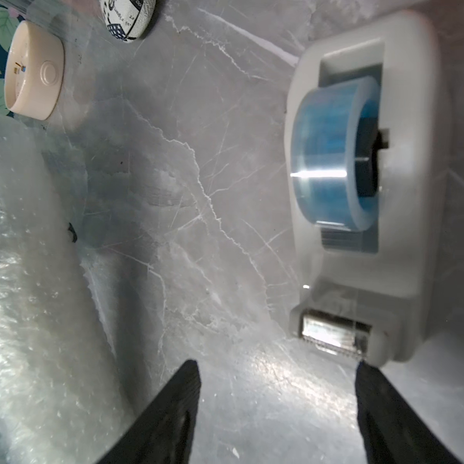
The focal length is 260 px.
How far left or right should I steer the arm to line up with the grey-white tape dispenser near column 366, row 193?
Right: 3.2 cm.

Relative to my gripper, is the roll near column 20, row 301 on the left or the right?
Left.

Robot, how far forward along the gripper's axis is the grey-white tape dispenser near column 366, row 193 from your fingertips?
2.2 cm.

